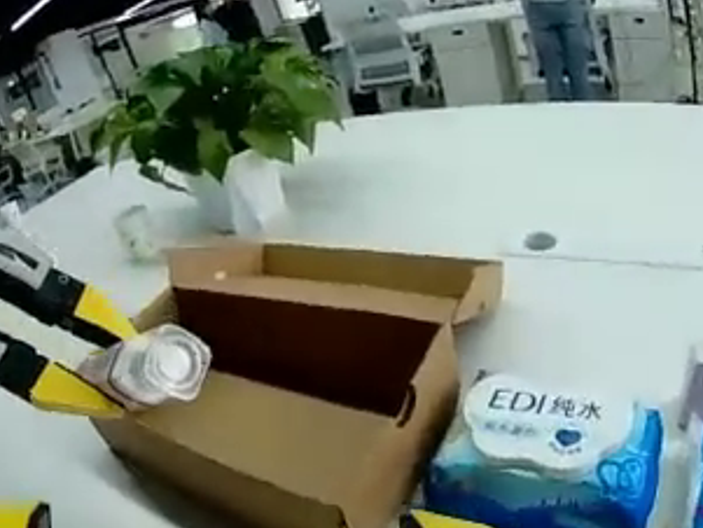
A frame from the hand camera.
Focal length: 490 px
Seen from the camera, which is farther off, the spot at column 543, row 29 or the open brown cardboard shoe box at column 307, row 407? The spot at column 543, row 29.
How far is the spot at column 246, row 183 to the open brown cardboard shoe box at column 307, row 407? About 16.8 inches.
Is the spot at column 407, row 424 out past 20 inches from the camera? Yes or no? No.
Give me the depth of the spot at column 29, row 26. About 188.1 inches.
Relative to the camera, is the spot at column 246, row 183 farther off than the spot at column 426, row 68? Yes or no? No.
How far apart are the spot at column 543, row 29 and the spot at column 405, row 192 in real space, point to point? About 90.7 inches.
